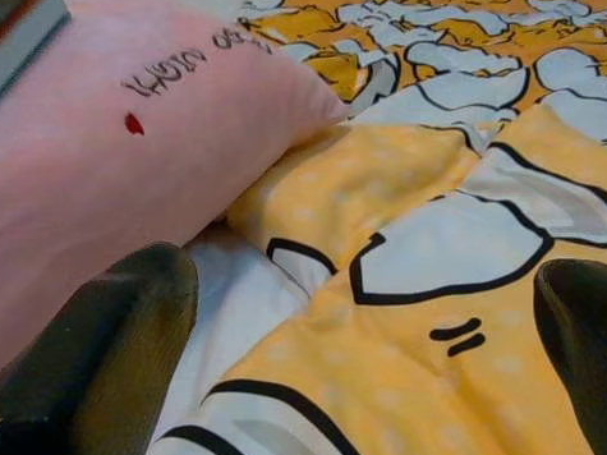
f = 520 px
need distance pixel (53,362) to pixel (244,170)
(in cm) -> 23.5 cm
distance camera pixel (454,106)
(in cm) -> 48.3 cm
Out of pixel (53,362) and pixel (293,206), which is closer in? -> pixel (53,362)
